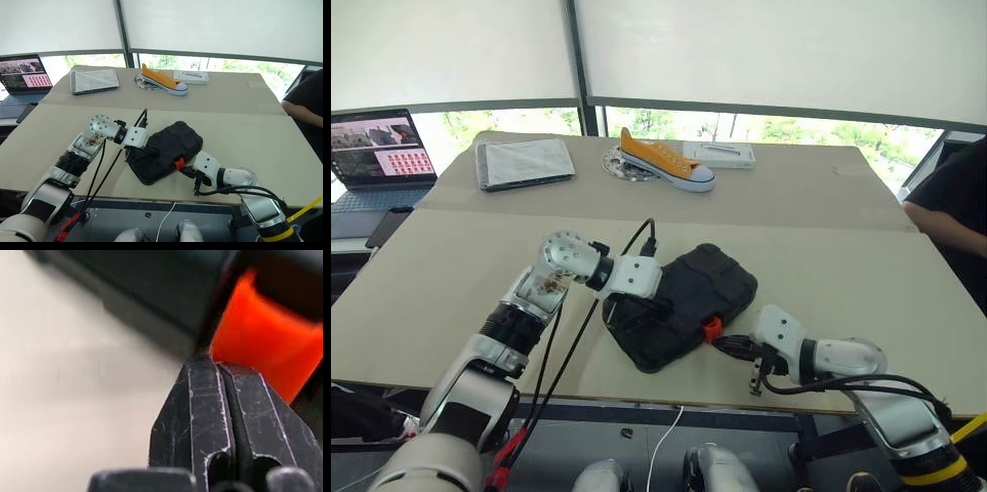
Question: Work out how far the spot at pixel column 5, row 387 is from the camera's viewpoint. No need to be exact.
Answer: The camera sees the spot at pixel column 5, row 387 at a depth of 14 cm.

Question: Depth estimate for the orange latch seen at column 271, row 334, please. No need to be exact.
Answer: The depth of the orange latch seen at column 271, row 334 is 9 cm.

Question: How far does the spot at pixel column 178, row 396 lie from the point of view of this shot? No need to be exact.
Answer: Measured from the camera, the spot at pixel column 178, row 396 is 7 cm away.

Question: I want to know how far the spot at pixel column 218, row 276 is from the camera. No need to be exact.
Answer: From where the picture was taken, the spot at pixel column 218, row 276 is about 10 cm away.

